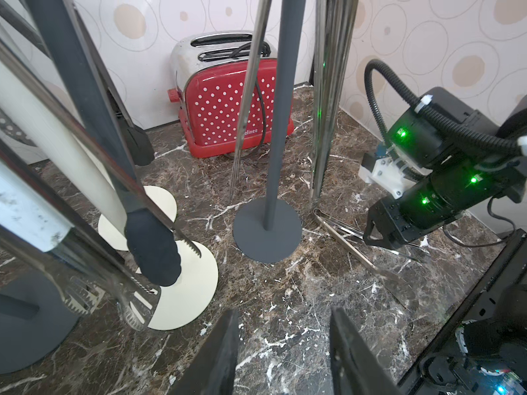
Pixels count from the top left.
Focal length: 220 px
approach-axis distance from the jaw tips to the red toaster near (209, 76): 40.4 centimeters
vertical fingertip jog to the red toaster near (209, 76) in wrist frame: up: 9.0 centimeters
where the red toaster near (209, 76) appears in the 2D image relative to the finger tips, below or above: above
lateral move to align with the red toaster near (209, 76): left: 13.7 centimeters
